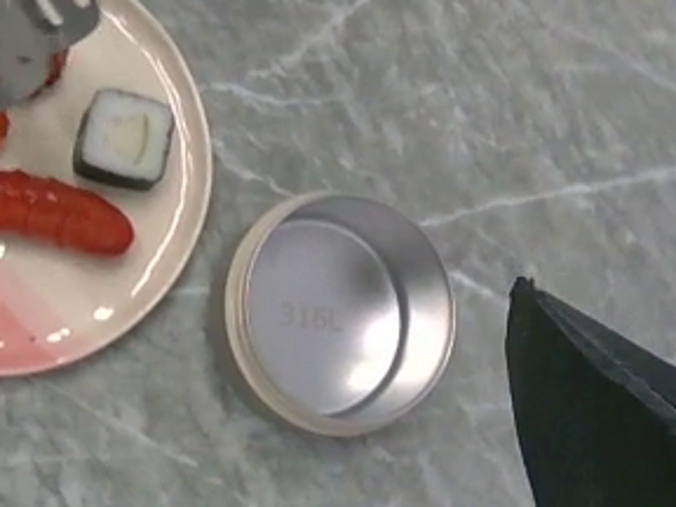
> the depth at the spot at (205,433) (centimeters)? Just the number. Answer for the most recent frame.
45.2
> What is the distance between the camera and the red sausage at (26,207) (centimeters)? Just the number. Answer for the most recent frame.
39.9
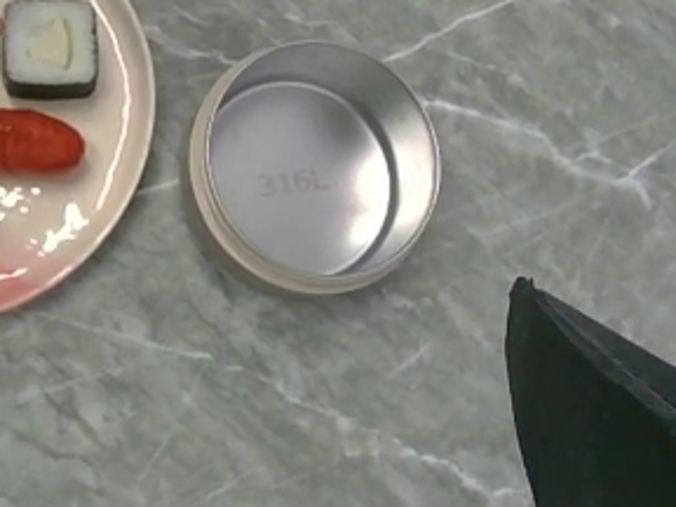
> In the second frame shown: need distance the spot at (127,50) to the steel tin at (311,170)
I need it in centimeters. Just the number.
10.6
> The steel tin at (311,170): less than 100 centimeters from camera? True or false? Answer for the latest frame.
true
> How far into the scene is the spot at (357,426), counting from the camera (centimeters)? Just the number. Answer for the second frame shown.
45.1
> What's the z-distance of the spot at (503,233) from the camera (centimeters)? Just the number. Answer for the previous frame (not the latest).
54.7
